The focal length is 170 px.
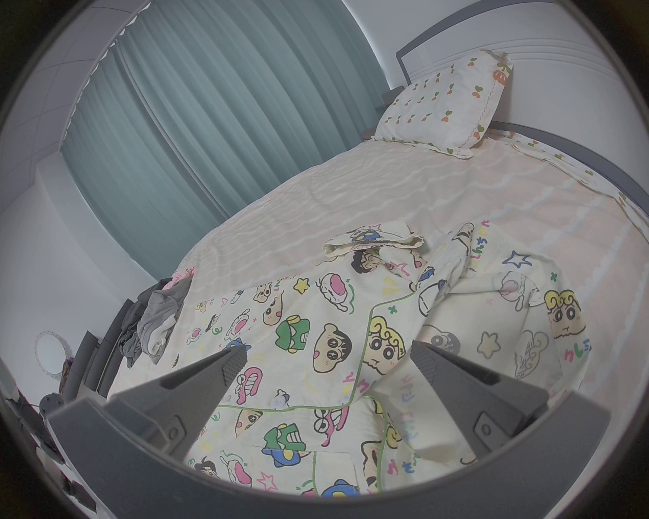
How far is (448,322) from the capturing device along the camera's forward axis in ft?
0.45

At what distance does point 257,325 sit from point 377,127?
101.4 centimetres

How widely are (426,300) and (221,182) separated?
1642mm

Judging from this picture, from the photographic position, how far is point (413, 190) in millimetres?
313

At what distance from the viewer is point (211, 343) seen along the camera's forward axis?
0.26m

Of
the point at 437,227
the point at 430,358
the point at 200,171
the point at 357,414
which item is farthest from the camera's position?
the point at 200,171

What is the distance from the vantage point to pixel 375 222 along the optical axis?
0.989 feet

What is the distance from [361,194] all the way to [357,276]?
0.28m

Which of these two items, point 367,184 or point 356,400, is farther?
point 367,184

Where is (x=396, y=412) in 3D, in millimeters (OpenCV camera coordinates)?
(57, 119, 103)

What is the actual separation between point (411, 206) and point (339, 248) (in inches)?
6.08

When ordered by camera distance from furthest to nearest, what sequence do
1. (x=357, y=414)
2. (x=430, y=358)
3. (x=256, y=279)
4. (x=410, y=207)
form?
(x=256, y=279), (x=410, y=207), (x=357, y=414), (x=430, y=358)

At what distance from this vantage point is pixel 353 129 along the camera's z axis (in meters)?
1.15

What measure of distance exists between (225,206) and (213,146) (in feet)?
1.72

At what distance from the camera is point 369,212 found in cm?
33.5

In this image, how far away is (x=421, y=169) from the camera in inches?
14.10

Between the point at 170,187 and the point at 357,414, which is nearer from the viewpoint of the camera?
the point at 357,414

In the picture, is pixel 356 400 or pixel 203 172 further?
pixel 203 172

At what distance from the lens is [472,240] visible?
0.15m

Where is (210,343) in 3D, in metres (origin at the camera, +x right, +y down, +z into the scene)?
(-0.205, 0.151, 0.262)

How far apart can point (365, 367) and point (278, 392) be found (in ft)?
0.35

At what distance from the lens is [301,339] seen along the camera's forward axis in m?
0.20

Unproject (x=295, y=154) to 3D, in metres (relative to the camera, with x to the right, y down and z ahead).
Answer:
(-0.217, -0.812, 1.222)
